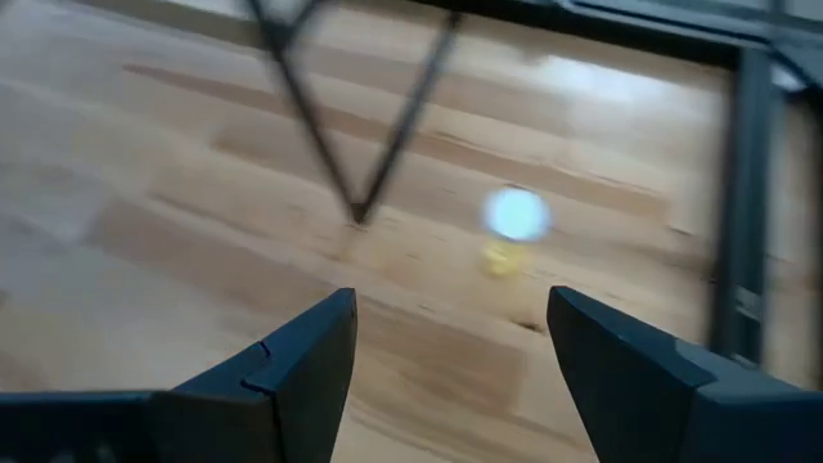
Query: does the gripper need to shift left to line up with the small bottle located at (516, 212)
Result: Nope.
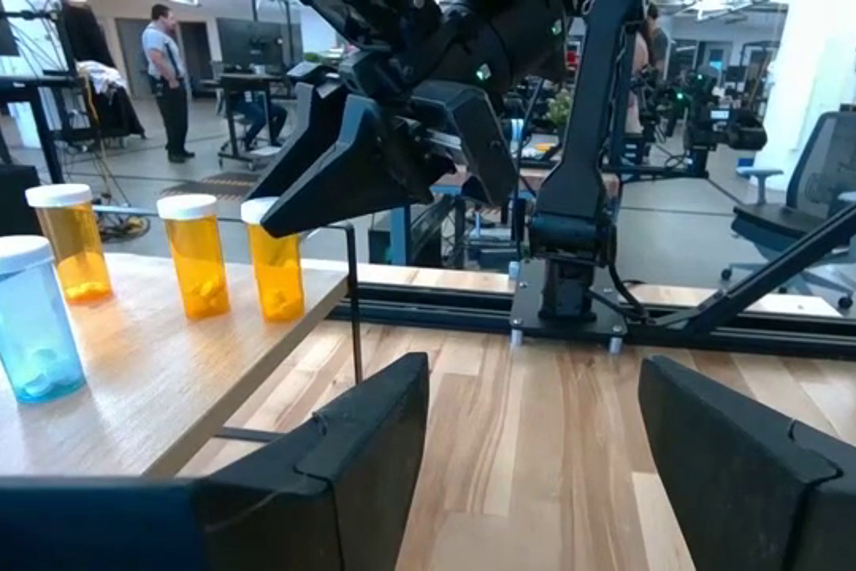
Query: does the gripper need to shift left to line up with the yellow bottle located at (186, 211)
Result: Yep.
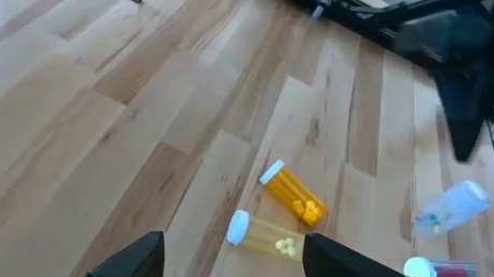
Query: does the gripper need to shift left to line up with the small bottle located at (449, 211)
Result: Nope.
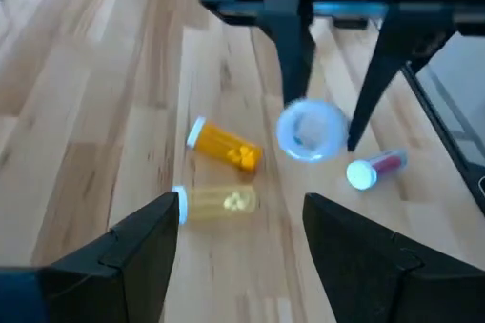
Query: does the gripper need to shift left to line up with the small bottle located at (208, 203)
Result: Yep.
